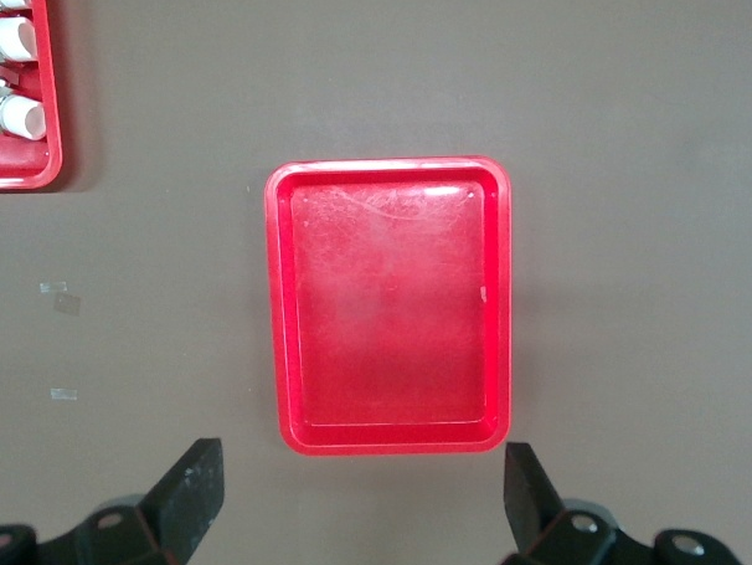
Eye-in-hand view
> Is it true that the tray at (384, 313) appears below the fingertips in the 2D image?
no
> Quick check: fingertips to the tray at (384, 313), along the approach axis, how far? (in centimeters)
about 39.6 centimetres
